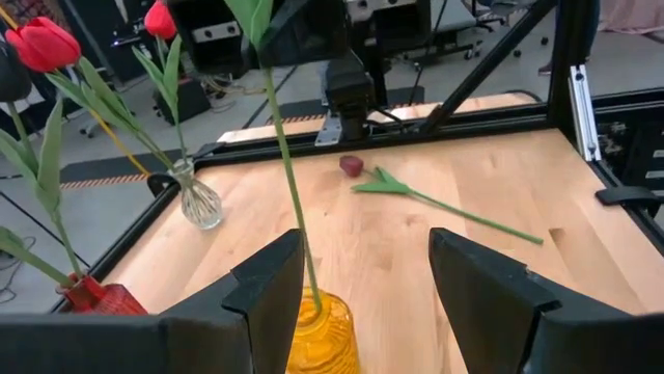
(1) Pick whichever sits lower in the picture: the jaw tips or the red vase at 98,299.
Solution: The red vase at 98,299 is lower in the picture.
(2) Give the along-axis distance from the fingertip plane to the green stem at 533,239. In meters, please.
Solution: About 0.260 m along the axis.
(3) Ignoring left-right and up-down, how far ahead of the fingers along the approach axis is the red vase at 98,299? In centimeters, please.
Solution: Approx. 18.0 cm.
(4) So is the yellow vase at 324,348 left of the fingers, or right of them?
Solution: The yellow vase at 324,348? left.
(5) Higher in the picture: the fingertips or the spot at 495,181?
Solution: The spot at 495,181 is higher in the picture.
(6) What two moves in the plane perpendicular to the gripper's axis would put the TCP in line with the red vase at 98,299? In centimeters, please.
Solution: The sideways and vertical offset from the gripper's axis to the red vase at 98,299 is 25.0 cm to the left and 16.3 cm down.
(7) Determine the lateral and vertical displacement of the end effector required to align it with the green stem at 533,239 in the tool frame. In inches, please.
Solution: The sideways and vertical offset from the gripper's axis to the green stem at 533,239 is 8.9 in to the right and 5.3 in down.
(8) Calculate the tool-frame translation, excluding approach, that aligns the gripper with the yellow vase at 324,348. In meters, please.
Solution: Shift 0.019 m to the left and 0.148 m down.
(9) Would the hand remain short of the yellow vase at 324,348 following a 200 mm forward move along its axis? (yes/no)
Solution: No.
